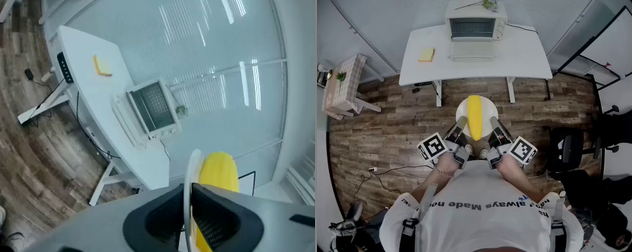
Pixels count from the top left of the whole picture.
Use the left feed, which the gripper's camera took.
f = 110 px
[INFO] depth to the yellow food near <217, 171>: 0.113 metres
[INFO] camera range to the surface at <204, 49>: 0.781 metres
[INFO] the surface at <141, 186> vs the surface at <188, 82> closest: The surface at <188, 82>
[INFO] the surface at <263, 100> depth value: 0.852 metres
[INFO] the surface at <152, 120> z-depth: 0.848 metres
